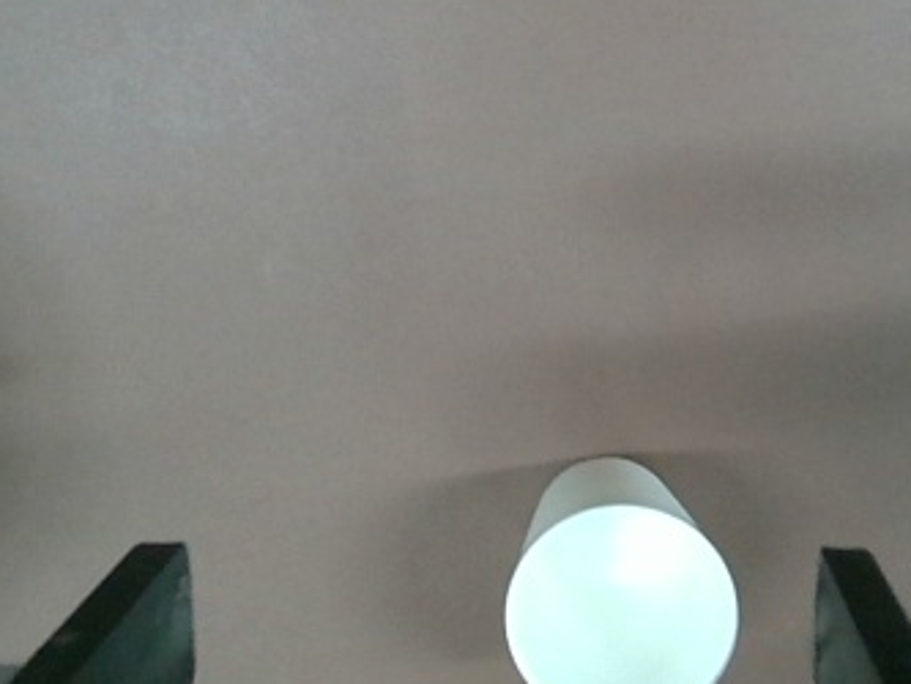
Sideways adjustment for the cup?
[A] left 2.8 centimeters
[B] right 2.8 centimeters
B
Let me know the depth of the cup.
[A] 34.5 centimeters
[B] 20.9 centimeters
A
